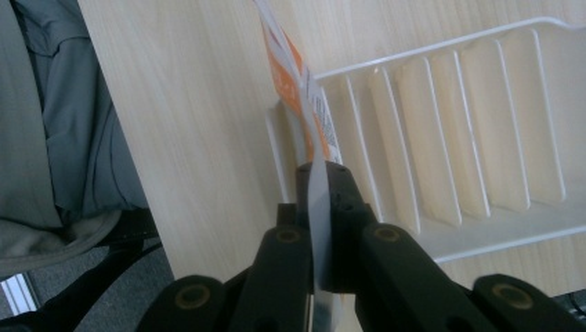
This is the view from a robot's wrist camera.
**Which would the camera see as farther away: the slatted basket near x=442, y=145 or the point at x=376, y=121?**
The point at x=376, y=121.

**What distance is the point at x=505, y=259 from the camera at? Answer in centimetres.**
29.1 centimetres.

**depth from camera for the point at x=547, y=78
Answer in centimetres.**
23.0 centimetres.

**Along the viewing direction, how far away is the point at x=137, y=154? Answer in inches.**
11.5 inches.

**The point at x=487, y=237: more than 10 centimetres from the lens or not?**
Yes.

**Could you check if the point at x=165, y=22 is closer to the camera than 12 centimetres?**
No.

